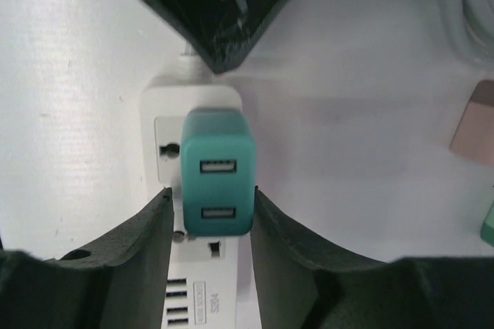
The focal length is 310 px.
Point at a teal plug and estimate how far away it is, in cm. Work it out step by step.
Position in the image: (217, 154)
Edge pixels: (181, 172), (255, 172)
Size in the image = 255 − 181 = 74 px
Real size ≈ 2.6 cm
Distance = focal length × real size ÷ size in the image = 310 × 2.6 ÷ 74 = 10.9 cm
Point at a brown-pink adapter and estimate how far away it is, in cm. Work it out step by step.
Position in the image: (481, 142)
Edge pixels: (480, 82), (480, 162)
Size in the image = 162 − 82 = 80 px
Real size ≈ 4.7 cm
Distance = focal length × real size ÷ size in the image = 310 × 4.7 ÷ 80 = 18.2 cm
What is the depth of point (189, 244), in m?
0.167
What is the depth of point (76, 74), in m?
0.159
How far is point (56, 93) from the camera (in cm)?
16.2
